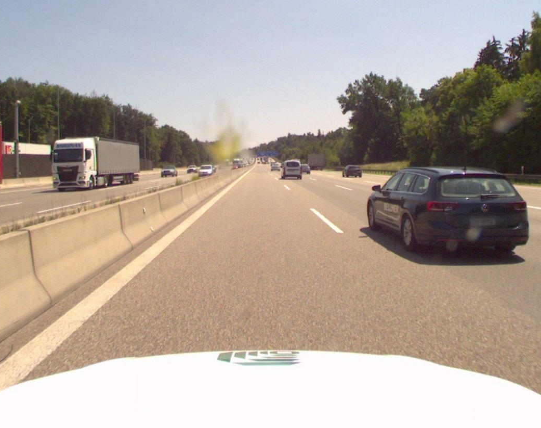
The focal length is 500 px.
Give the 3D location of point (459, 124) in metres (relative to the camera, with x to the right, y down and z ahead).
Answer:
(22.36, -10.61, 60.19)

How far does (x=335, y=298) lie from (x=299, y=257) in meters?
2.36

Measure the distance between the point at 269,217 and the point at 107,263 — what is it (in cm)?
696

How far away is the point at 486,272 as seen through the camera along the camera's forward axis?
23.1ft

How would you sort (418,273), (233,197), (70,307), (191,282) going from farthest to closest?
(233,197), (418,273), (191,282), (70,307)

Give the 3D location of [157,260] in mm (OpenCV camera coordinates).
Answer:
(-1781, 689, 7905)

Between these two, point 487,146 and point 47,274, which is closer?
point 47,274

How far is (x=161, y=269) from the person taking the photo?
23.7ft

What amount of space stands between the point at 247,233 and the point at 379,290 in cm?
513

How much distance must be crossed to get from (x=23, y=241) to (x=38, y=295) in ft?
1.91

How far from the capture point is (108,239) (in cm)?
806

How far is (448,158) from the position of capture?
64.1 m

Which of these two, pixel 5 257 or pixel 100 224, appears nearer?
pixel 5 257

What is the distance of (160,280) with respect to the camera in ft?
21.7

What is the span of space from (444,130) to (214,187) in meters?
46.0

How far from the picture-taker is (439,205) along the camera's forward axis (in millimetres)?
7510

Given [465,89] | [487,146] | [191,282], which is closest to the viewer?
[191,282]

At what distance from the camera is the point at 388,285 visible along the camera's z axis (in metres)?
6.37

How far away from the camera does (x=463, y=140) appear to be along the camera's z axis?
58.9 meters

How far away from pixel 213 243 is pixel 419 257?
3712 millimetres

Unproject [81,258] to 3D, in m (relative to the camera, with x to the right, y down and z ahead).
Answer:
(-2.52, 0.58, 6.72)

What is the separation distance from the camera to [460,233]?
22.3 feet

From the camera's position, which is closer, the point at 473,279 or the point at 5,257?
the point at 5,257
